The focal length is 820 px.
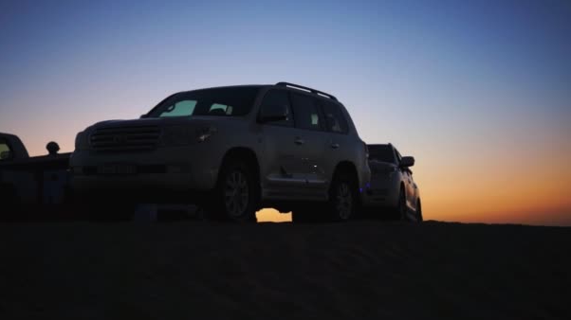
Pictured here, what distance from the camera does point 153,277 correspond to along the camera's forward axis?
5945 mm

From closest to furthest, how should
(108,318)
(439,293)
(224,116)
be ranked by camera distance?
(108,318)
(439,293)
(224,116)

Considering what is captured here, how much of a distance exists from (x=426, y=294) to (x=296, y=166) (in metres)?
4.93

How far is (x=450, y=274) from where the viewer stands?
279 inches

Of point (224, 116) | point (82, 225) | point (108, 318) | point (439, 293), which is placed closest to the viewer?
point (108, 318)

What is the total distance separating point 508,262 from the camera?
7.90 m

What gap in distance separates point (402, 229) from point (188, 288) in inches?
163

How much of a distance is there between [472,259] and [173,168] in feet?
11.5

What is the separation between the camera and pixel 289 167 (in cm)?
1091

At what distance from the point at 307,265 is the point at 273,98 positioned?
15.2 feet

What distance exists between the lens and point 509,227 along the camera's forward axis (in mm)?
11253

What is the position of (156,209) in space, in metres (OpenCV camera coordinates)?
(-2.05, 0.79, 13.15)

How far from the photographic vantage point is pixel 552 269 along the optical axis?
788cm

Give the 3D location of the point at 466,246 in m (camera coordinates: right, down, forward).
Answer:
(1.88, 0.90, 8.56)

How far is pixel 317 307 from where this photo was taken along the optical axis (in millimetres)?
5631

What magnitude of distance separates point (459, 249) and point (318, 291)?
2.79 m

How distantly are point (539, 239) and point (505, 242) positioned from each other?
786mm

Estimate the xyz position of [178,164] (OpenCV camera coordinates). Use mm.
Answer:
(-1210, 48, 9353)

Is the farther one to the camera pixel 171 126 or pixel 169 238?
pixel 171 126

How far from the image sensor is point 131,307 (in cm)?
521

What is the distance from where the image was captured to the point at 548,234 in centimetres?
1028

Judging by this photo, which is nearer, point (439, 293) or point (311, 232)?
point (439, 293)

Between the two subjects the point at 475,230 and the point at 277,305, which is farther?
the point at 475,230
